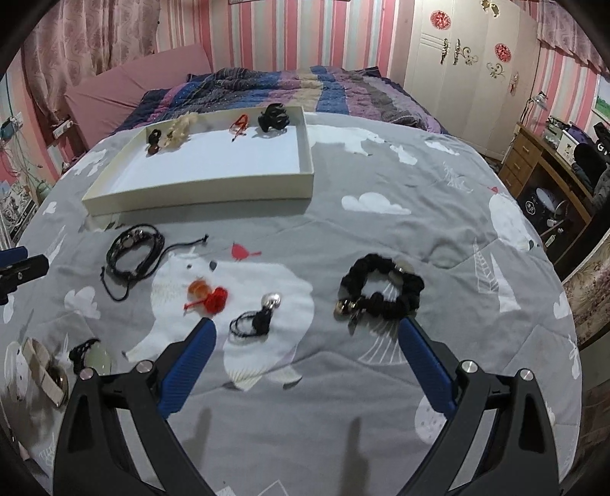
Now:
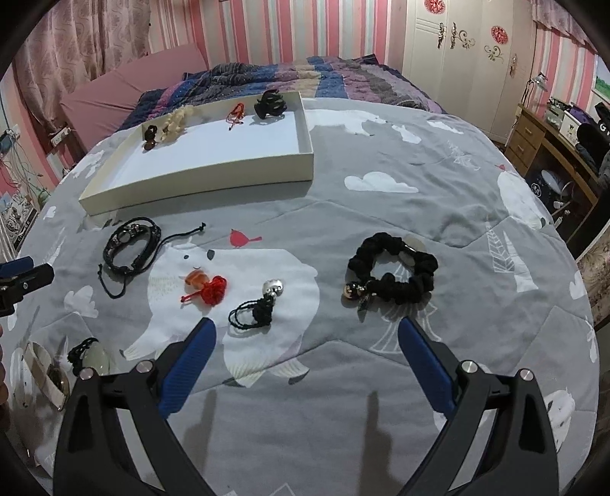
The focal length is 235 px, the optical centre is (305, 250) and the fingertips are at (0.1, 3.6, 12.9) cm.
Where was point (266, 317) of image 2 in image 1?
[264, 327]
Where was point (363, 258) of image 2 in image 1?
[355, 277]
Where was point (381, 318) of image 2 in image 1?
[369, 333]
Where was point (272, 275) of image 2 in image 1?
[270, 289]
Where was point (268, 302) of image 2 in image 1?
[267, 313]
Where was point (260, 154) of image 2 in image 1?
[262, 171]
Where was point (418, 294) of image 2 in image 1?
[404, 312]
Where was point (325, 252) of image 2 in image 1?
[320, 269]
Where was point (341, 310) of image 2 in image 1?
[333, 323]
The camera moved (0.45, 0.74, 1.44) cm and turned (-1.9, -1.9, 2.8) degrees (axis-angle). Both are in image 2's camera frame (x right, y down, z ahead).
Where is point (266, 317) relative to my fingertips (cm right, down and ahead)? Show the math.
Same point in image 1: (264, 327)
Lens distortion: small
Without the rotation = (264, 327) rotated by (1.9, 1.9, -2.8) degrees = (276, 320)
Parallax in x = 276 - 266 = 10 px
Pixels from centre = 276 - 305 = -29 px
Depth = (focal length * move right - pixels from centre * move ahead) / parallax = (235 * 0.45 - (-29) * 1.44) / 10 = (105.75 - (-41.76)) / 10 = 147.51 / 10 = 14.8 cm
Right of the camera ≈ -2.6 cm
Down from the camera ≈ 4.4 cm
From the fingertips = (right, down, depth) - fingertips = (-2.6, 4.4, 14.8) - (0.1, 3.6, 12.9) = (-2.7, 0.8, 1.9) cm
Between the fingers? no
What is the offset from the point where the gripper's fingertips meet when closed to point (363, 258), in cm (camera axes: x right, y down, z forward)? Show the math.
Same point in image 1: (355, 277)
Lens distortion: small
Without the rotation = (355, 277) rotated by (1.9, 1.9, -2.8) degrees = (364, 267)
Parallax in y = 267 - 258 = 9 px, too small to triangulate
Estimated depth ≈ 17.4 cm
Right of the camera = (x - centre x) * depth / focal length = (363 - 305) * 17.4 / 235 = 4.3 cm
Down from the camera = (y - centre y) * depth / focal length = (258 - 250) * 17.4 / 235 = 0.6 cm
From the fingertips = (right, down, depth) - fingertips = (4.3, 0.6, 17.4) - (0.1, 3.6, 12.9) = (4.2, -3.0, 4.5) cm
Between the fingers? no
